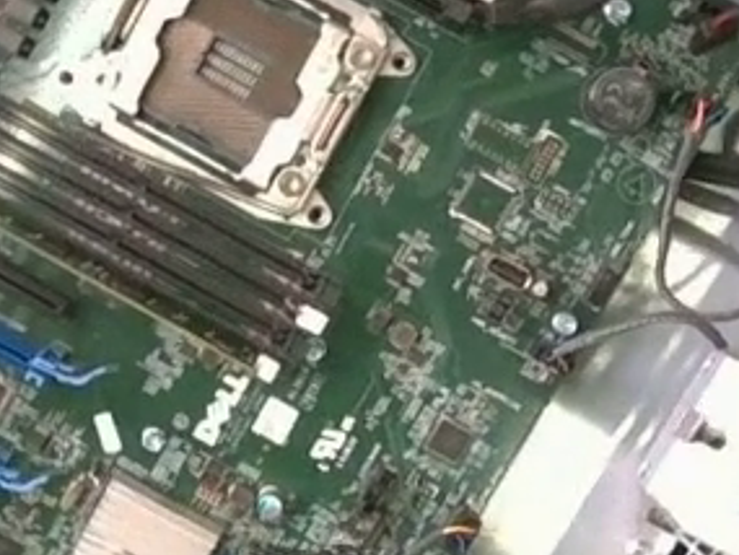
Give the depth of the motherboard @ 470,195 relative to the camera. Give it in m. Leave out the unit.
0.338

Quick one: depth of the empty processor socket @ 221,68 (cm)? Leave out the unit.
32.9

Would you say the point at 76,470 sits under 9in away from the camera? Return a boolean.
false

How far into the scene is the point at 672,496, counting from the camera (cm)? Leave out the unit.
26.5

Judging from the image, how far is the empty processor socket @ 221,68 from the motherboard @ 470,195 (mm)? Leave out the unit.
91

